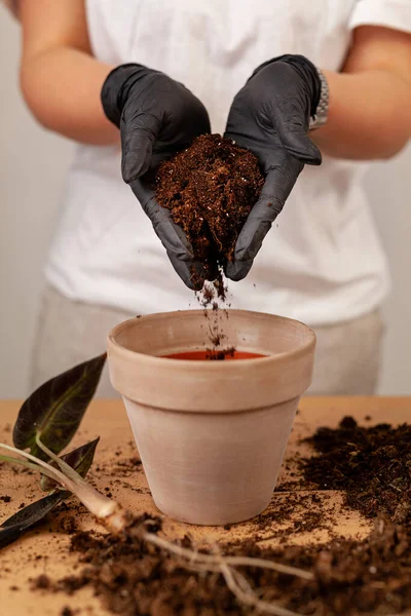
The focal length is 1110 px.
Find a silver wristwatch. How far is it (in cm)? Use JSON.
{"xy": [322, 105], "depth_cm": 102.6}
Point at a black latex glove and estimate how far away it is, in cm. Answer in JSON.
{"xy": [272, 142], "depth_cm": 93.1}
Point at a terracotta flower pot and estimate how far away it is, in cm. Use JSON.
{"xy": [211, 409], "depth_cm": 80.5}
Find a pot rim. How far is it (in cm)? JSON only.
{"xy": [206, 361], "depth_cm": 79.8}
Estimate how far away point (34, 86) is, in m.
1.170
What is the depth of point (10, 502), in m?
0.901
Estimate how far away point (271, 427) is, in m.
0.836
